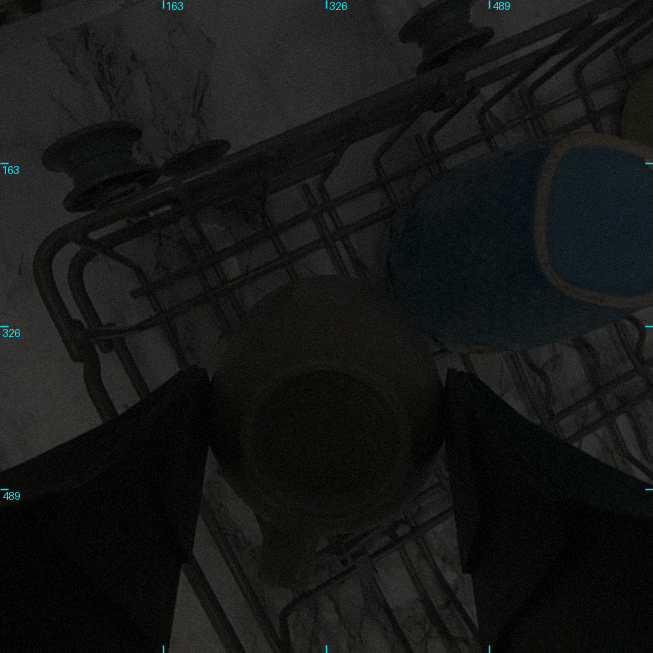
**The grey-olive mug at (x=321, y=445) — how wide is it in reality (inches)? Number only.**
2.2

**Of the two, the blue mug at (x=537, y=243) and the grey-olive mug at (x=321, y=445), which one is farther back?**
blue mug

